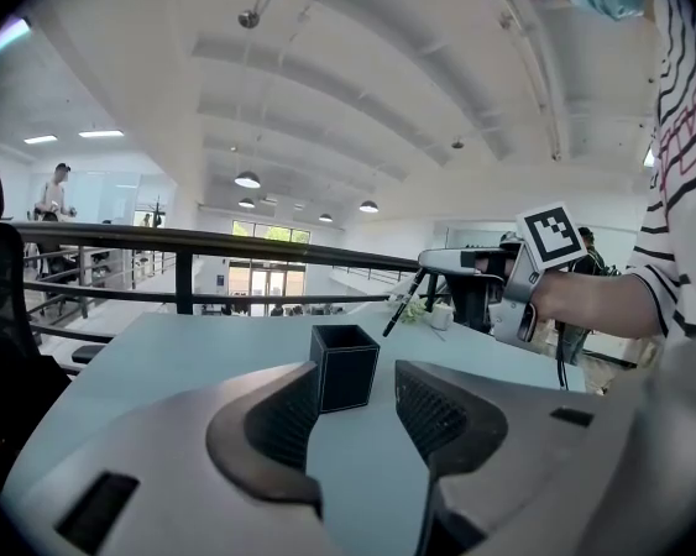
(1) In this picture, how far from the camera is the surface at 386,126?
[A] 7.26 m
[B] 4.82 m
[C] 10.92 m
[D] 3.21 m
Solution: [D]
(2) Tell me the distance from the camera to the surface at 239,177.
[A] 3.28 m
[B] 0.35 m
[C] 0.73 m
[D] 1.55 m
Solution: [A]
(3) Compare the holder located at 344,367 with the surface at 336,108: which one is closer to the camera?
[A] the holder located at 344,367
[B] the surface at 336,108
Solution: [A]
(4) I need the depth offset of the surface at 331,143 relative to the surface at 234,358, please.
[A] 3.81 m
[B] 12.20 m
[C] 8.28 m
[D] 5.62 m
Solution: [A]
(5) Range to the surface at 403,195?
[A] 10.97 m
[B] 5.68 m
Solution: [B]
(6) Depth estimate for the surface at 417,225, please.
[A] 5.59 m
[B] 18.39 m
[C] 10.14 m
[D] 3.08 m
Solution: [A]
